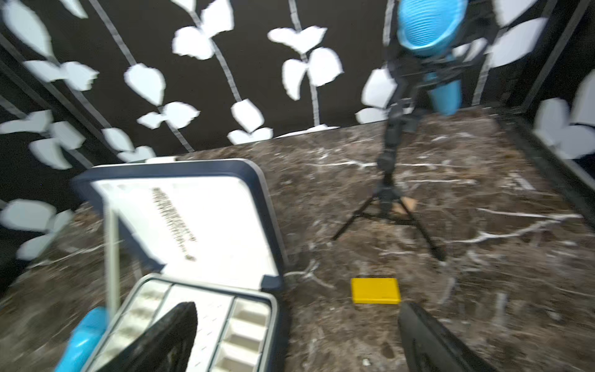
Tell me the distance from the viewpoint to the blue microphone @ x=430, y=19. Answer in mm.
181 mm.
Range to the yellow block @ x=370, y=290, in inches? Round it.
12 in.
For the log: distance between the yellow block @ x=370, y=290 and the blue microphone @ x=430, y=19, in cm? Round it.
29 cm.
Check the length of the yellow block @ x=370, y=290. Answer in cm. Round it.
6 cm.
